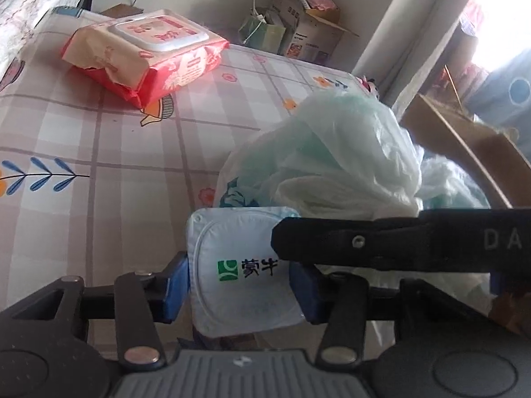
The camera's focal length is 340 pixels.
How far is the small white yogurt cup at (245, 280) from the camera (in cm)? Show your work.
Physical size ≈ 5.9 cm
Endpoints: (240, 207), (249, 333)
Apparent size = √((249 − 240)² + (333 − 207)²) = 126 px
Distance = focal length × physical size ÷ apparent size = 340 × 5.9 ÷ 126 = 15.9 cm
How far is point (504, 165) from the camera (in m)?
0.428
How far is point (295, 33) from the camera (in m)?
1.584
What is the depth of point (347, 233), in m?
0.117
